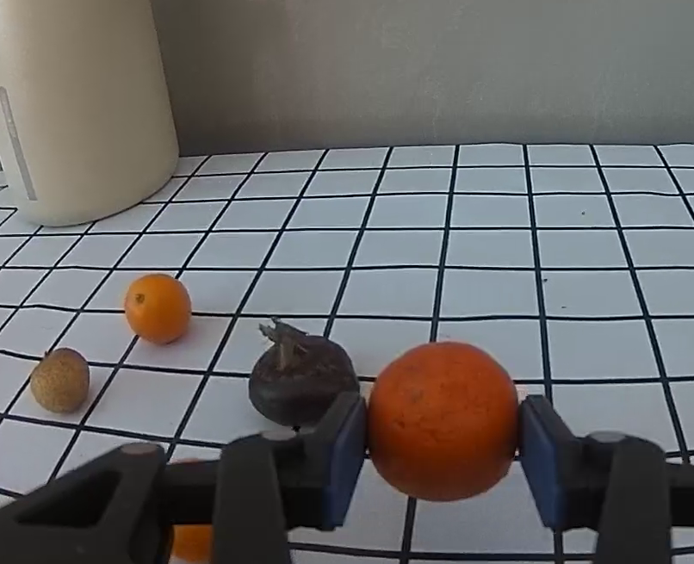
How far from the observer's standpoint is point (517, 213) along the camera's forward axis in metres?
0.356

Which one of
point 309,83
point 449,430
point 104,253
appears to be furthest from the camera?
point 309,83

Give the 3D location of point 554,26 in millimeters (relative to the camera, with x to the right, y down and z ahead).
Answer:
(141, -180, 408)

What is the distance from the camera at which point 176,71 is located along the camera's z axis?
487 mm

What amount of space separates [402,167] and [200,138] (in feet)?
0.619

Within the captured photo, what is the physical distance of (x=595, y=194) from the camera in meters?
0.363

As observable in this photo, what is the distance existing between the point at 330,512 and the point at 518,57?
403 millimetres

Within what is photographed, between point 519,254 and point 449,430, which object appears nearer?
point 449,430

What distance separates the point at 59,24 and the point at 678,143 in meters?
0.441

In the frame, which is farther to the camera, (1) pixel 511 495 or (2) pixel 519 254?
(2) pixel 519 254

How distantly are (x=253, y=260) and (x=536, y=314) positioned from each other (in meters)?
0.155

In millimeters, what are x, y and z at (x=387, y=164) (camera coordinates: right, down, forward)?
(27, -80, 432)

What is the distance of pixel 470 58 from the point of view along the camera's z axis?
1.427ft

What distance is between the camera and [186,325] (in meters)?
0.293

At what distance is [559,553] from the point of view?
17.8 centimetres

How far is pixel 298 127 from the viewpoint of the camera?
49.3 centimetres

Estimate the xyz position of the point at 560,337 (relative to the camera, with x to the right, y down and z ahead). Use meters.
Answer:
(0.091, 0.024, 0.263)

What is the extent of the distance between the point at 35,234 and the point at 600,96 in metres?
0.418

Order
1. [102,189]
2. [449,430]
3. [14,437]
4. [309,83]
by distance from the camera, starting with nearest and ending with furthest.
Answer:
[449,430]
[14,437]
[102,189]
[309,83]

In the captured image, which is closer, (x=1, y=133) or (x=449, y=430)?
(x=449, y=430)

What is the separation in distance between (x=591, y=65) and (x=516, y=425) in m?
0.370

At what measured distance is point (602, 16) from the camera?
39.6cm

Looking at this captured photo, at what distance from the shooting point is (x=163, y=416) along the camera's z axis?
256 mm
